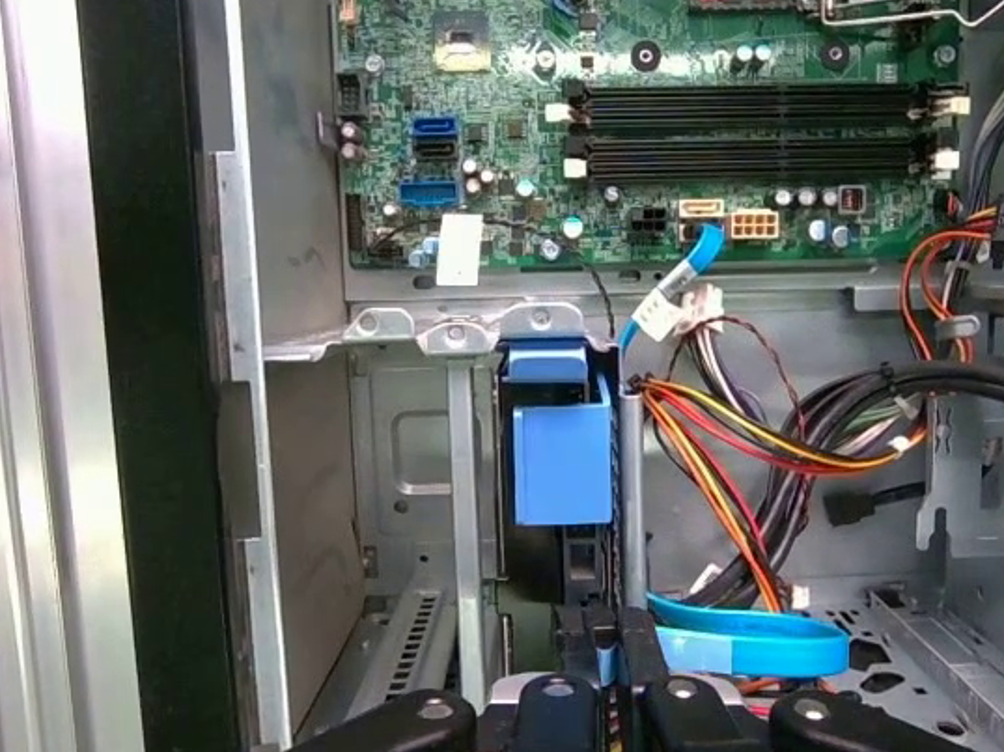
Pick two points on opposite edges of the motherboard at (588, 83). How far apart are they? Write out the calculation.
Actual span ~ 24.1 cm
Opposite edges: (336, 83), (954, 83)
Span in pixels = 954 - 336 = 618 px
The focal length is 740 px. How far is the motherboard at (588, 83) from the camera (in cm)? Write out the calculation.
Depth = focal length * actual span / span in pixels = 740 * 24.1 / 618 = 28.9 cm
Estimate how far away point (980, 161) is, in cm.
28.7
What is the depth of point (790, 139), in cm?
28.6
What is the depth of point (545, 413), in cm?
15.6
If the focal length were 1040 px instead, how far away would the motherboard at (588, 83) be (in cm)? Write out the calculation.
Depth = focal length * actual span / span in pixels = 1040 * 24.1 / 618 = 40.6 cm
